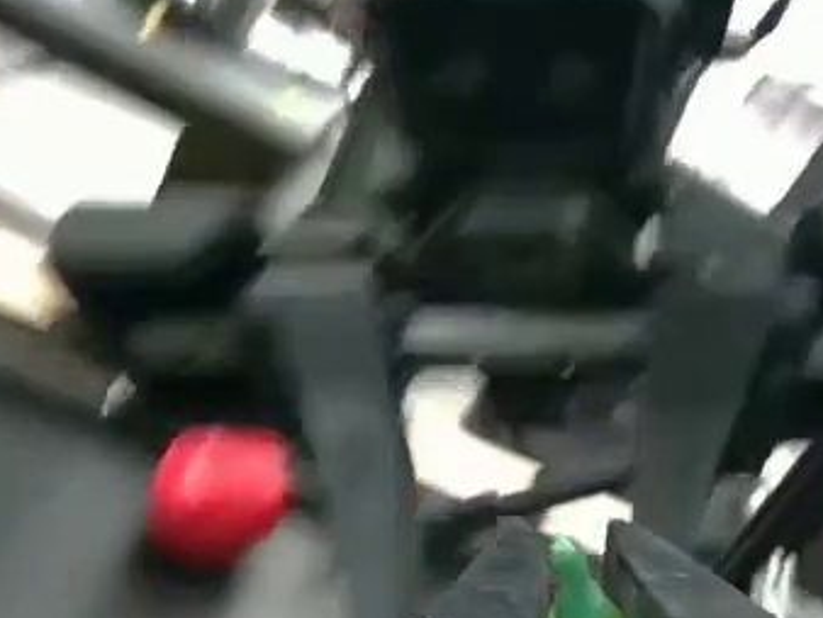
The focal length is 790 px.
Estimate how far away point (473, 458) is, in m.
0.672
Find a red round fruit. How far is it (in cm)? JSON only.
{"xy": [222, 470], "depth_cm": 40.1}
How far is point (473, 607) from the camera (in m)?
0.078
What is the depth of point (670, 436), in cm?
13.7
